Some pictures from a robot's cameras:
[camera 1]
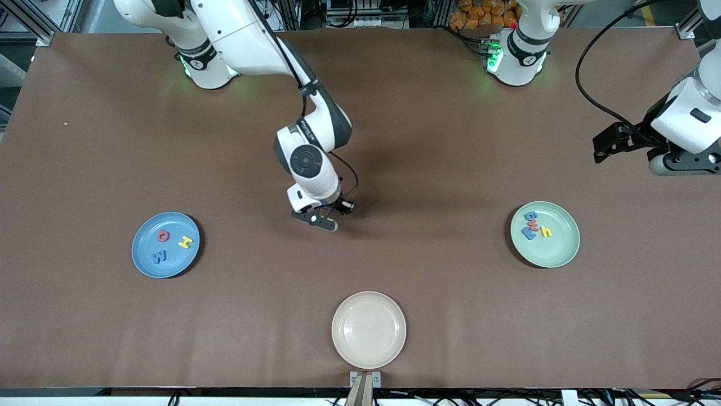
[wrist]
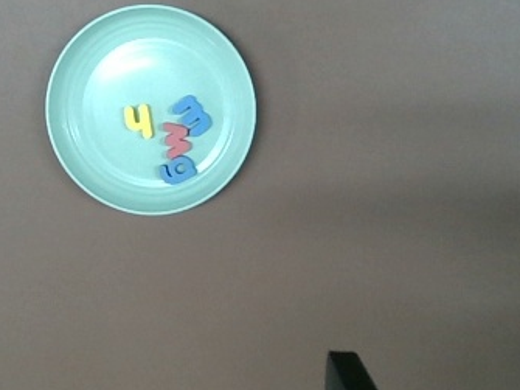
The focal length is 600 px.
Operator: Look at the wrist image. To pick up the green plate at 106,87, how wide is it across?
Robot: Probably around 0.201 meters.
